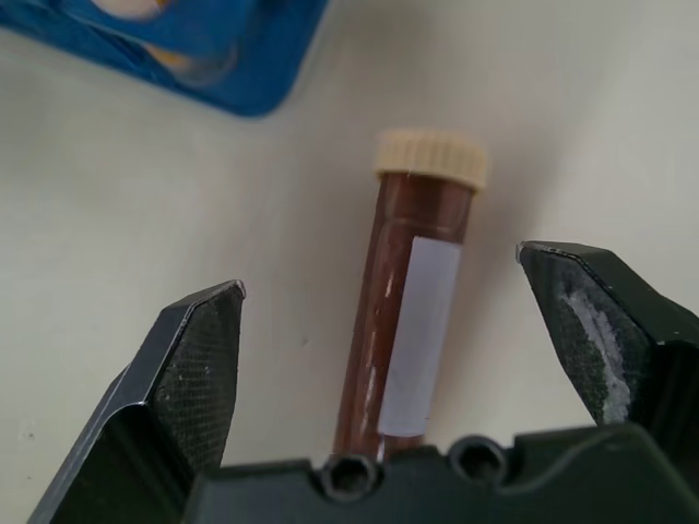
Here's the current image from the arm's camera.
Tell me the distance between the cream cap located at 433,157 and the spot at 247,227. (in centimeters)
6.9 centimeters
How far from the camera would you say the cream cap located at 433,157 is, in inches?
4.9 inches
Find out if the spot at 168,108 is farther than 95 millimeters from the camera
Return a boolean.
True
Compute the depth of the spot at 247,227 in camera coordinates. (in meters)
0.153 meters
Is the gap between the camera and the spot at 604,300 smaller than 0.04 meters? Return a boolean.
False
